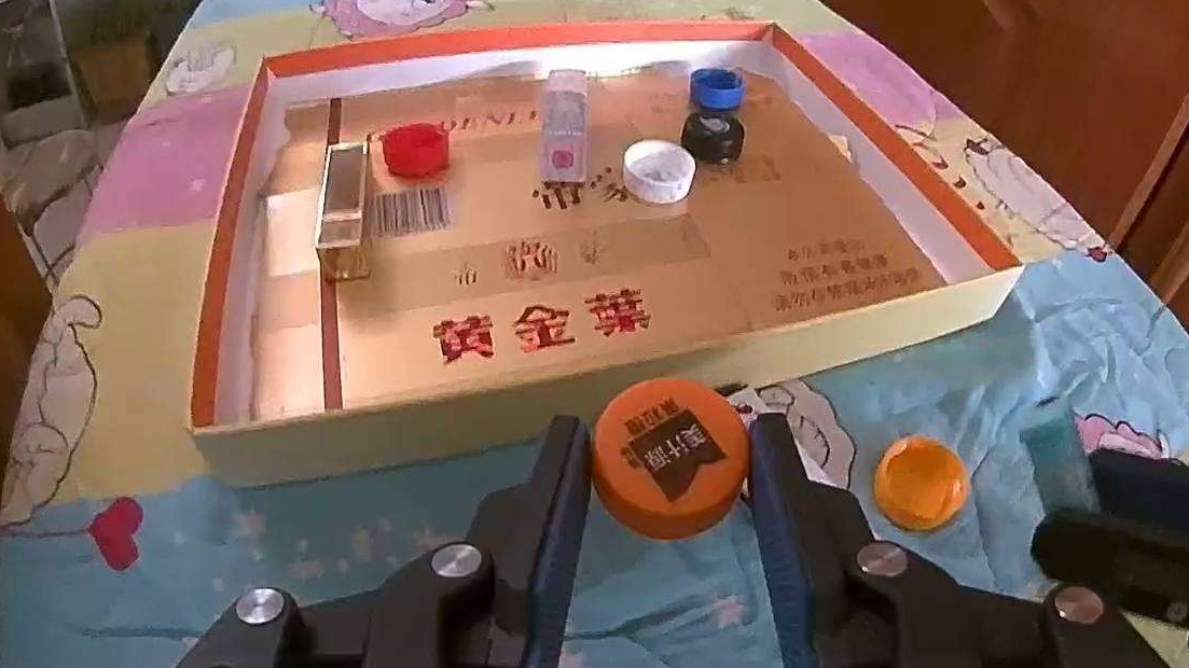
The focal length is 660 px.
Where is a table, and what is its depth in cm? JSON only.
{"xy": [377, 545], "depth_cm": 15.9}
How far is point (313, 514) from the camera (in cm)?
16.0
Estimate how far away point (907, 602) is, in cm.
7.0
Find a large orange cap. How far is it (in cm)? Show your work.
Pixel: (671, 456)
Opposite edges: (670, 377), (670, 540)
Apparent size = 540 - 377 = 163 px
Actual size ≈ 3.1 cm
Distance = focal length × actual size / apparent size = 660 × 3.1 / 163 = 12.6 cm
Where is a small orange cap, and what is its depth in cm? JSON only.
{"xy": [922, 481], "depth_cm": 19.3}
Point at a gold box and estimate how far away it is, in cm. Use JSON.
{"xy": [342, 211], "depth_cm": 22.3}
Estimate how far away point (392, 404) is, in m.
0.158
